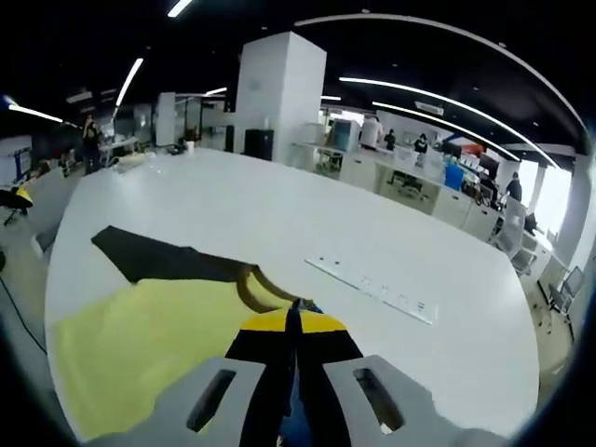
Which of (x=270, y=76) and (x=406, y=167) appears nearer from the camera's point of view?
(x=406, y=167)

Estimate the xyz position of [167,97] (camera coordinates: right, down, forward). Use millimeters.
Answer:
(-4198, -4194, 4453)

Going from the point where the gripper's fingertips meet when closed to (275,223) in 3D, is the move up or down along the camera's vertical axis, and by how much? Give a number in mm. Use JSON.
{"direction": "up", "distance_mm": 60}

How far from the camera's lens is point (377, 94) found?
4.861 m

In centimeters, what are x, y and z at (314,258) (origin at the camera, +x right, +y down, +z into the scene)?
(4.1, 7.1, 40.7)

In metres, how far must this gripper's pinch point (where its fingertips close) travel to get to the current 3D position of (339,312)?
0.193

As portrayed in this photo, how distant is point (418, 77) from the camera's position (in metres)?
2.620

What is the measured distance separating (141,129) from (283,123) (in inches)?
212.97

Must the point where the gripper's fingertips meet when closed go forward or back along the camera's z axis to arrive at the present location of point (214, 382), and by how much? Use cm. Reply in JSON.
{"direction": "back", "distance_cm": 8.2}

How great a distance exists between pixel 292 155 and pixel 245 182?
244.0 centimetres

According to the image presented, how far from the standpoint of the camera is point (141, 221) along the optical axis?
44.1 centimetres

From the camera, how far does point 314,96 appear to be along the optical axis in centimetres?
279.8

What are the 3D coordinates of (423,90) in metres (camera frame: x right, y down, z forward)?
(2.988, -3.115, 3.048)

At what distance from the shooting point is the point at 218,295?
11.32 inches

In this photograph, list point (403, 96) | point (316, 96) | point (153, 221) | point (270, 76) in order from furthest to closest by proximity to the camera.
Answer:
point (403, 96) > point (316, 96) > point (270, 76) > point (153, 221)

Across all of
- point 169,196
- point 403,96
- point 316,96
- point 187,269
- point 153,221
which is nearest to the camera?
point 187,269

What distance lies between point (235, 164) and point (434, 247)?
3.383 feet

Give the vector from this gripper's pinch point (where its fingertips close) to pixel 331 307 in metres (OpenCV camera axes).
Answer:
(0.049, 0.080, 0.170)

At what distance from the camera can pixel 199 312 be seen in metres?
0.251

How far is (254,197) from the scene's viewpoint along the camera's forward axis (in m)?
0.650

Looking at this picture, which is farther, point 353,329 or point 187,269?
point 187,269

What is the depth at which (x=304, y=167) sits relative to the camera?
3.389 m

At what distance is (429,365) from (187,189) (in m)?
0.854

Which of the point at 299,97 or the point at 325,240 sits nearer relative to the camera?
the point at 325,240

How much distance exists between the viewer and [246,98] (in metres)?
2.667

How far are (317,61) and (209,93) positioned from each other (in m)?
4.803

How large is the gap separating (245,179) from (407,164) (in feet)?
5.957
